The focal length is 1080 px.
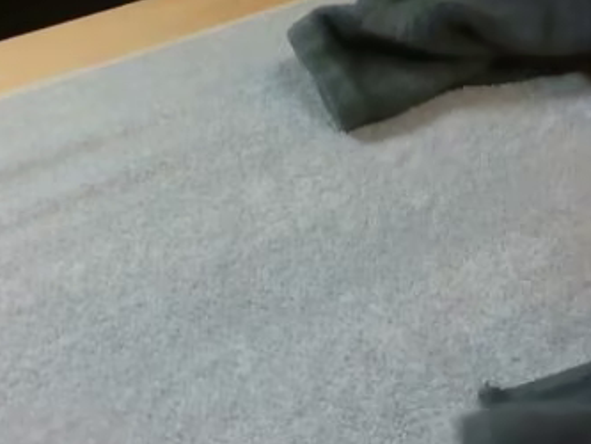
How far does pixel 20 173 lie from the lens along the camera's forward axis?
1.922 feet

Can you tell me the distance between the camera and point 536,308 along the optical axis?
1.630 feet

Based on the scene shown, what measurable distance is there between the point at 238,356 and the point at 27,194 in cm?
16.0

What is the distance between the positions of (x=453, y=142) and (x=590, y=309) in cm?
13.7

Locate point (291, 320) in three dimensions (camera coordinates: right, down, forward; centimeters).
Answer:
(-0.2, 4.6, 50.0)

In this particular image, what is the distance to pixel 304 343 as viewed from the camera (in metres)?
0.49

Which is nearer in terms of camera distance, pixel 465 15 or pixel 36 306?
pixel 36 306

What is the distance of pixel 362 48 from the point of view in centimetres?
60.5

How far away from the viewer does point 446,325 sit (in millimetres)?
491

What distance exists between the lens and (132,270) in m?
0.53

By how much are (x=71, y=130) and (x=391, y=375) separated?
24.5cm

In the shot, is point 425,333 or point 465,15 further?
point 465,15

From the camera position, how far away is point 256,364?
18.95 inches

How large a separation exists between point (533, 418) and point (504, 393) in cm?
2.9

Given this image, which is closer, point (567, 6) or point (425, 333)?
point (425, 333)

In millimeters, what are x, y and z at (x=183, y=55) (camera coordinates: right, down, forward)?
(-66, -99, 661)

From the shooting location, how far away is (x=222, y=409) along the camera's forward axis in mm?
463

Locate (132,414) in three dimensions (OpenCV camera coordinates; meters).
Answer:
(-0.070, 0.082, 0.465)

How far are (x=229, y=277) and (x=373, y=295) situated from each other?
7.0cm

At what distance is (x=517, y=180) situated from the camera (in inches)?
22.21

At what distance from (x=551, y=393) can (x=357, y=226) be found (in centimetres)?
13.8
